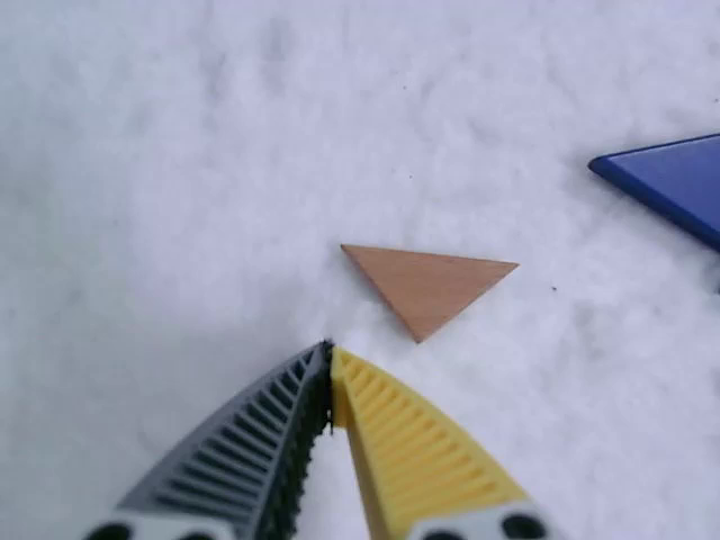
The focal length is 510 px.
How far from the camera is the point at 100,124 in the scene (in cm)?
15.3

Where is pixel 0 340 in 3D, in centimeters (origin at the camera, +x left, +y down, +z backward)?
(10.1, 1.9, -14.3)

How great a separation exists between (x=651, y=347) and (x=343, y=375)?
3.37 inches

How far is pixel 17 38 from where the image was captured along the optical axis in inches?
6.24

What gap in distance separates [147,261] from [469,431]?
0.101m

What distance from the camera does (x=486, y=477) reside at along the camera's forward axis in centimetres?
8.5

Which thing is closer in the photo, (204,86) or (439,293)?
(439,293)

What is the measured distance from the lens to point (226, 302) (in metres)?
0.143

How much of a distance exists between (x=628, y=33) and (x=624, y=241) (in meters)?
0.064

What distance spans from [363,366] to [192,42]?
113 mm

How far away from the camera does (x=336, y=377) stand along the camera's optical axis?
115 millimetres

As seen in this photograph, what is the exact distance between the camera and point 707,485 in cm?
13.2

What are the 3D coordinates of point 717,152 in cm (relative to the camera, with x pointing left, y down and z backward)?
(-10.1, -3.4, -14.4)

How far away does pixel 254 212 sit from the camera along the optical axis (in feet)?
0.483

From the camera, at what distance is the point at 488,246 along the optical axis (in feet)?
0.471

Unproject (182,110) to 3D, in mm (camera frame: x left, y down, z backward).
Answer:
(53, -48, -153)

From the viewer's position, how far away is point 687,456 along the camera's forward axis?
0.133 metres

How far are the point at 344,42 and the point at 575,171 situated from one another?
7.9 cm

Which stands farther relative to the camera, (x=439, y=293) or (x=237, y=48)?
(x=237, y=48)

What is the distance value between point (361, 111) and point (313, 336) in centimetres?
6.8
